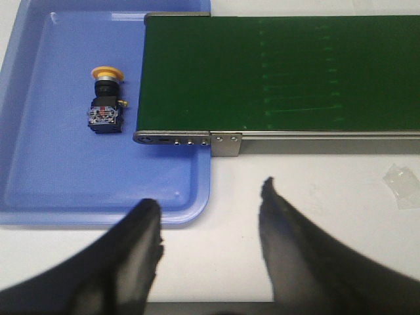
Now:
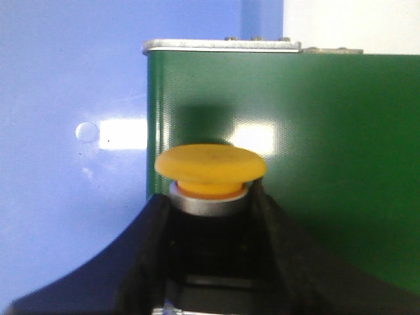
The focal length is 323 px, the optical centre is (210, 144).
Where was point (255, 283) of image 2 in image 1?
on the gripper
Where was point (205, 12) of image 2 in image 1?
hidden
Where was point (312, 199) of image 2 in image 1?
[218, 66]
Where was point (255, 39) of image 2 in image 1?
[193, 11]
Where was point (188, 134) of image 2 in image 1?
[163, 42]
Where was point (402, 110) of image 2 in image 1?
[255, 32]
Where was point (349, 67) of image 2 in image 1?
[231, 18]
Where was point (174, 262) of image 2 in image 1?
on the gripper
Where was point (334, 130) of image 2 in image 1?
[226, 40]
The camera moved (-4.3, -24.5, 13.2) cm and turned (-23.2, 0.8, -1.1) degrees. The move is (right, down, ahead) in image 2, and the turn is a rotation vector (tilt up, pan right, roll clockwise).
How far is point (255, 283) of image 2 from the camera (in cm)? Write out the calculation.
Match in image 1: it moves with the camera, so can't triangulate
Depth ≈ 6.2 cm
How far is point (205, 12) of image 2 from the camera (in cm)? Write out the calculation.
Match in image 1: hidden, so can't triangulate
Depth ≈ 22.7 cm
